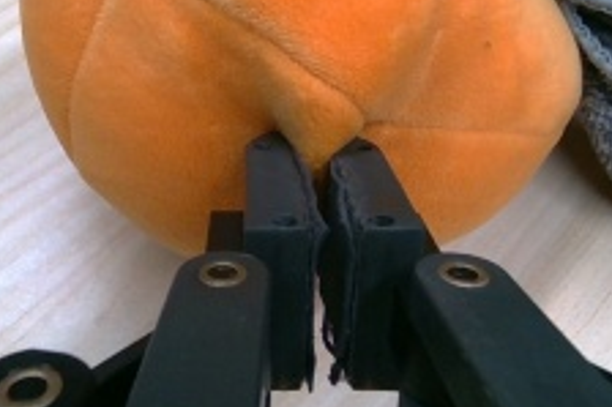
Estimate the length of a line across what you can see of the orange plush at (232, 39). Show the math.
Real size ≈ 9.6 cm
Opposite edges: (25, 39), (569, 39)
Size in pixels = 569 − 25 = 544 px
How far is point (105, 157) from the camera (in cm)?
9.7
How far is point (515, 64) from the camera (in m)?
0.10
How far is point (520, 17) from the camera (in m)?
0.10
